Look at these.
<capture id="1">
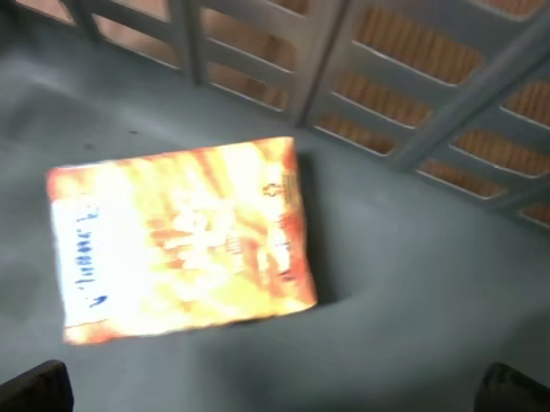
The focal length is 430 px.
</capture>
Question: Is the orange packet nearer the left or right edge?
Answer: left

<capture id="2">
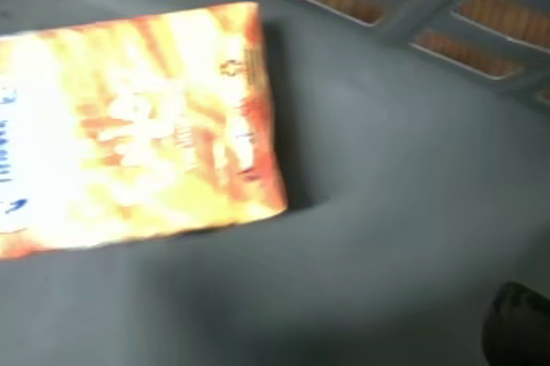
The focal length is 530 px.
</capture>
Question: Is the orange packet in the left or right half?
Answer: left

